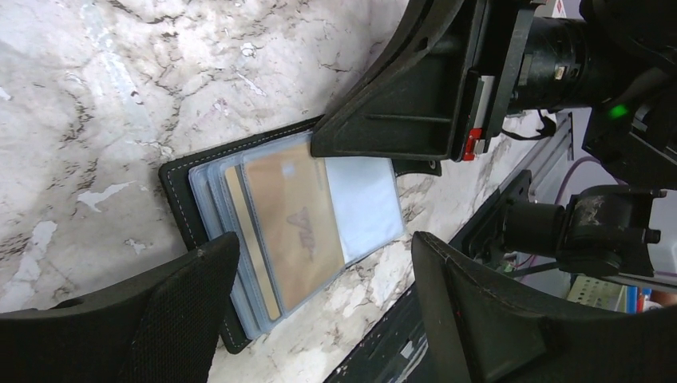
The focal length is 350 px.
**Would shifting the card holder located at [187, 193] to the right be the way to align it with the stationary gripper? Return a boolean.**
true

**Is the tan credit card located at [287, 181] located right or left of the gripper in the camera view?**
left

